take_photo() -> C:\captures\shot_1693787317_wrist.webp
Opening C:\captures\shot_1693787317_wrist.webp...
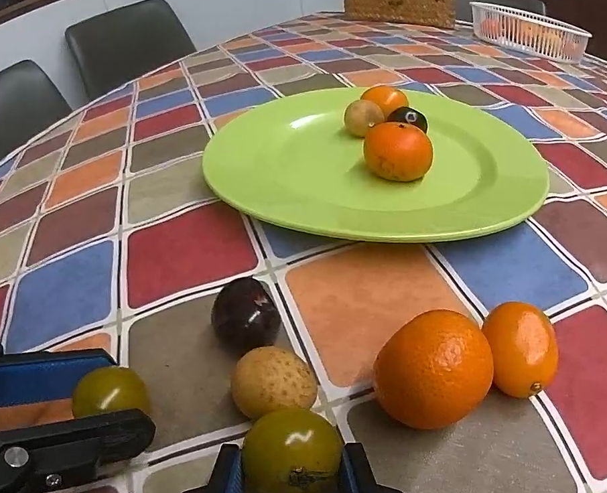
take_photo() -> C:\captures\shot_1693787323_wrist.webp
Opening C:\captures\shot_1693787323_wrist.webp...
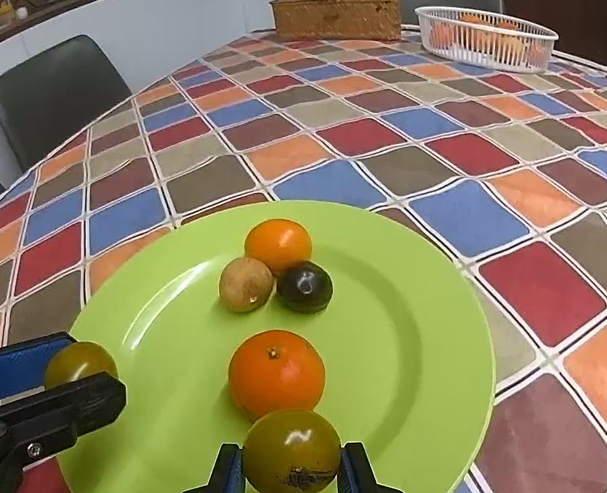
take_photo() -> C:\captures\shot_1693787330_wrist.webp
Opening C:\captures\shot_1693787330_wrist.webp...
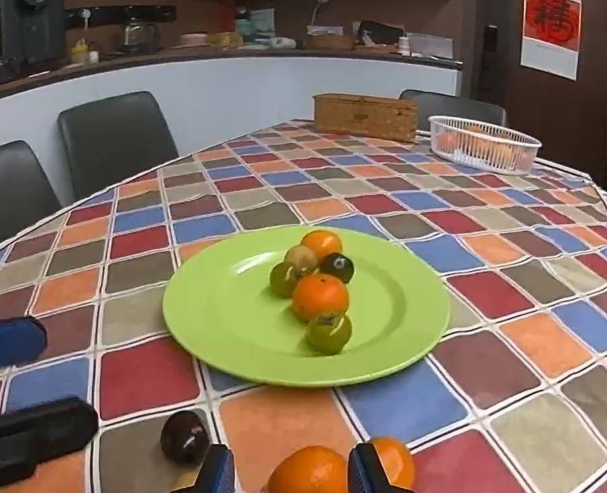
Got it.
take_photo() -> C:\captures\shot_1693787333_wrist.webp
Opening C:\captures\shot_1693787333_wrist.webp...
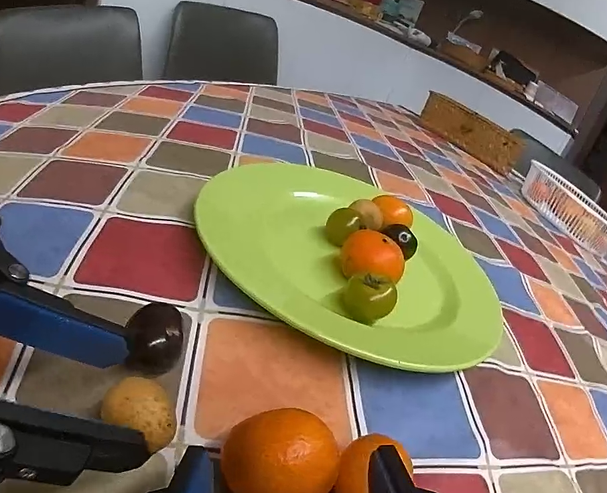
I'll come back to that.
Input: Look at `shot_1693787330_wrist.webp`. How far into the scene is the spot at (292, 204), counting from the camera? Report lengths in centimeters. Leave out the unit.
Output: 53.1
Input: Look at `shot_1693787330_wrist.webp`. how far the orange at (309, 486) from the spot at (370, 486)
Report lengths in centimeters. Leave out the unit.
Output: 7.4
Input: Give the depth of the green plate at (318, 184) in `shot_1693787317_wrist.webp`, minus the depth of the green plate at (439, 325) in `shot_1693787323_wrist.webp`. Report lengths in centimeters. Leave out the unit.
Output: 5.6
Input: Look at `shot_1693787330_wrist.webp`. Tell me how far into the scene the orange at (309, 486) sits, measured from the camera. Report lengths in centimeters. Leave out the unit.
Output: 14.7
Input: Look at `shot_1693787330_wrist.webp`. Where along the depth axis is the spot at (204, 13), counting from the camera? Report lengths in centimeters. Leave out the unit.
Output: 201.6
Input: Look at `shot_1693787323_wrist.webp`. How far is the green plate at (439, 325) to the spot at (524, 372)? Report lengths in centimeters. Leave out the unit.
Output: 5.1
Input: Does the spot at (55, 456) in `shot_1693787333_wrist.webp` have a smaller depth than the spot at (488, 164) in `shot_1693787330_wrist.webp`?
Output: yep
